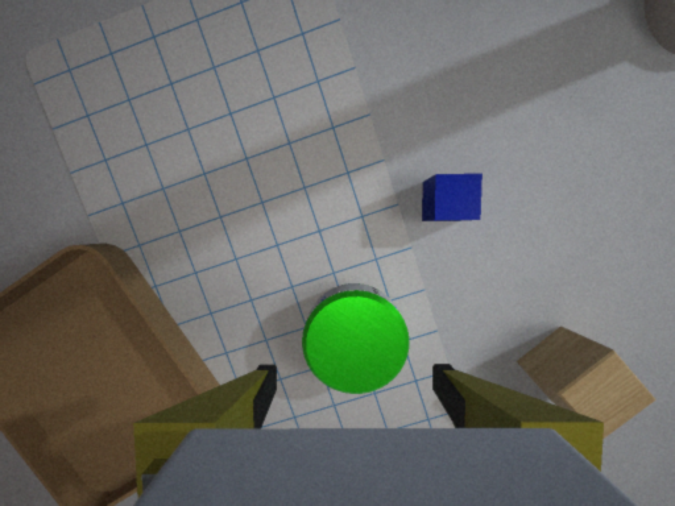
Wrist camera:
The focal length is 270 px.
From the lens, the can at (355, 339) is about 21 centimetres away.
The distance between the lens and the tray at (88, 370) is 25 centimetres.
Along the camera's viewing axis, the cube at (451, 198) is 20 centimetres out.
The spot at (622, 206) appears at a camera distance of 23 centimetres.
The straight-line distance between the tray at (88, 370) and the can at (355, 339) is 25 centimetres.
